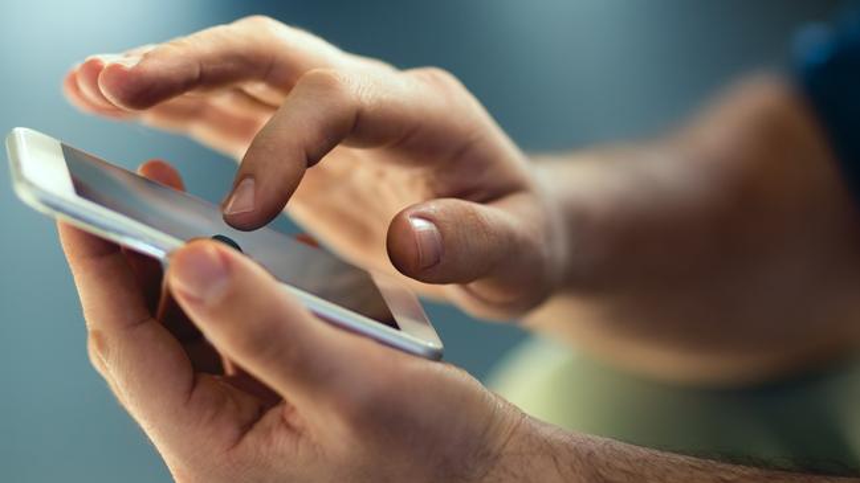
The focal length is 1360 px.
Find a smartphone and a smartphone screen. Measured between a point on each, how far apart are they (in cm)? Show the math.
Smartphone: at (202, 219), depth ≈ 38.5 cm
Smartphone screen: at (211, 224), depth ≈ 38.5 cm
Offset in the image plane ≈ 0.3 cm
Depth offset = 38.5 - 38.5 = 0.0 cm
Distance = √(offset in the image plane² + depth offset²) = √(0.3² + 0.0²) = 0.3 cm
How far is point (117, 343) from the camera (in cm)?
35.6
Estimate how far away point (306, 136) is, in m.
0.380
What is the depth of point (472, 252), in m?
0.407
